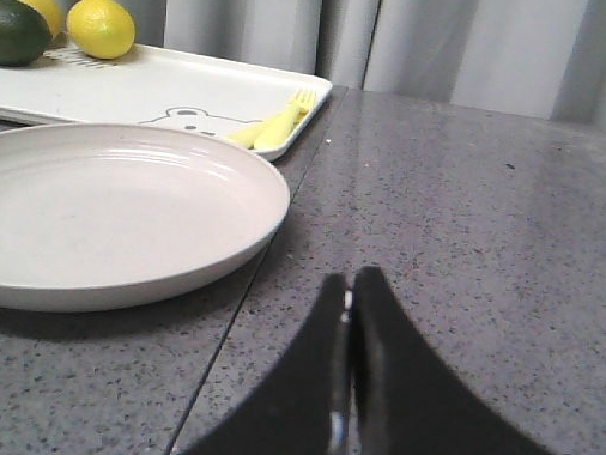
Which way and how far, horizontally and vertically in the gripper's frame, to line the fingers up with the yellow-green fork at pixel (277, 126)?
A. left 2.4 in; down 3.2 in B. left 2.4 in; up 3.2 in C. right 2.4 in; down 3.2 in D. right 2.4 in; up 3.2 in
A
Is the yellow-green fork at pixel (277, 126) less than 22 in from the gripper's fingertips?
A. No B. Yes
B
